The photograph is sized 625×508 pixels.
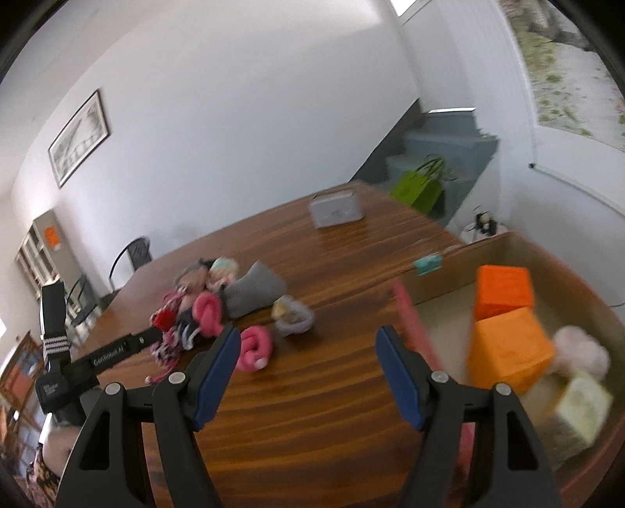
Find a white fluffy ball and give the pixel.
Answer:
(582, 350)

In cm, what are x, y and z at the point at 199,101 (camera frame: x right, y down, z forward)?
(-86.7, -132.8, 143.4)

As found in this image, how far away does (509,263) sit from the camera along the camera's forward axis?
0.730 ft

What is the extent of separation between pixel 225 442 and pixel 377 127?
2065mm

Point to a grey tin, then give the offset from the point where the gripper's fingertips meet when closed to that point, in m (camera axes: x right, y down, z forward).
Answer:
(338, 207), offset (0.065, -0.164, 0.371)

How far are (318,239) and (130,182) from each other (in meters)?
2.242

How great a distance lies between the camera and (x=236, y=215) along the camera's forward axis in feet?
6.548

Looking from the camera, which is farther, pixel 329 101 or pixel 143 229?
pixel 143 229

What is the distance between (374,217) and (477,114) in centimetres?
123.9

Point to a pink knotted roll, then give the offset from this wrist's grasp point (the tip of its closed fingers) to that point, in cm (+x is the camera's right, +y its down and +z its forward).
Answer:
(256, 346), offset (-6.2, 5.8, 14.2)

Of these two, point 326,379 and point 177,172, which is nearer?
point 326,379

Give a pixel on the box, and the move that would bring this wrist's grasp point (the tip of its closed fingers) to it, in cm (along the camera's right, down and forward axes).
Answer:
(410, 313), offset (8.4, 0.1, 5.3)

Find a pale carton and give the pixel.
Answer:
[584, 403]

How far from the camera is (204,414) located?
61 millimetres

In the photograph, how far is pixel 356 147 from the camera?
1.743 m

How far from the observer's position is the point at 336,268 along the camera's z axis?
14.84 inches

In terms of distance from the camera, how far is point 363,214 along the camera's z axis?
0.525 meters

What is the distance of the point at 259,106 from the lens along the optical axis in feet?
4.993

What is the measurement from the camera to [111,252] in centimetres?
208.3

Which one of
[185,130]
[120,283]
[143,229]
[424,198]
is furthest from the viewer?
[120,283]

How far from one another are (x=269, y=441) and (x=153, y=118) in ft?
7.579

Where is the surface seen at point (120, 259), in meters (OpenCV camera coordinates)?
(-2.067, -0.083, 2.055)
